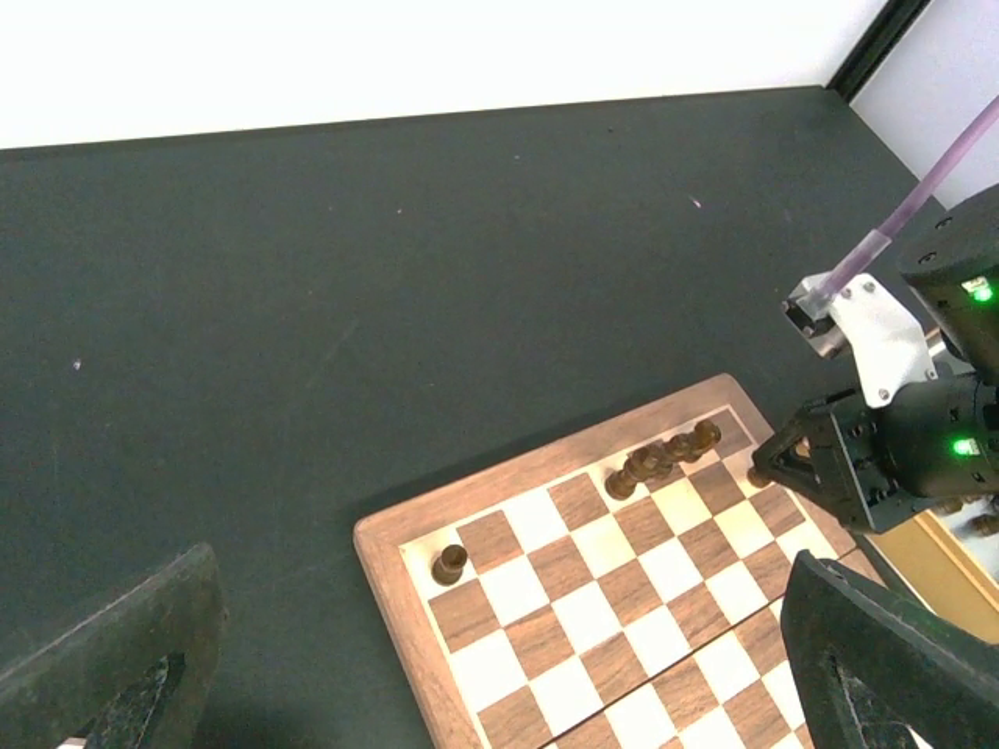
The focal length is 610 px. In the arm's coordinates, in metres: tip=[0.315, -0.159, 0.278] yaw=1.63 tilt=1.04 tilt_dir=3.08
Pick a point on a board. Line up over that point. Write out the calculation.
Board: at (601, 623)
Spot straight below the gripper: (397, 718)
Gap right in the picture ≈ 0.106 m
Gap up in the picture ≈ 0.048 m
Picture right, in the arm's axes = (cos(yaw), sin(yaw)) = (cos(1.63), sin(1.63)) = (-0.059, 0.998)
Picture up, in the arm's axes = (-sin(yaw), cos(yaw)) = (-0.998, -0.059)
Move = gap right × picture right + gap up × picture up = 0.106 × (-0.059, 0.998) + 0.048 × (-0.998, -0.059) = (-0.054, 0.103) m
Target = tip + move = (0.315, -0.159) + (-0.054, 0.103) = (0.261, -0.056) m
Distance to move = √((-0.054)² + 0.103²) = 0.116 m
Already lined up (within 0.02 m)? 0.116 ≥ 0.02, so no
